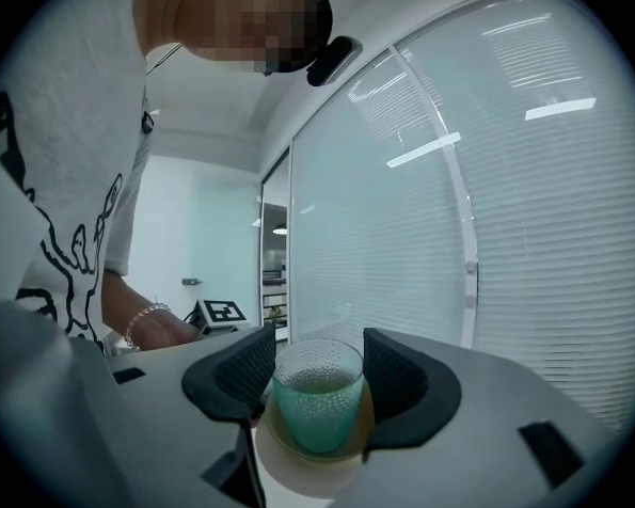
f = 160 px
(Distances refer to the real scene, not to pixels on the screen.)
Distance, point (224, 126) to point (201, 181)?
About 0.97 m apart.
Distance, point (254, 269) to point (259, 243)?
About 0.32 m apart.
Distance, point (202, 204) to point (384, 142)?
About 1.87 m apart.
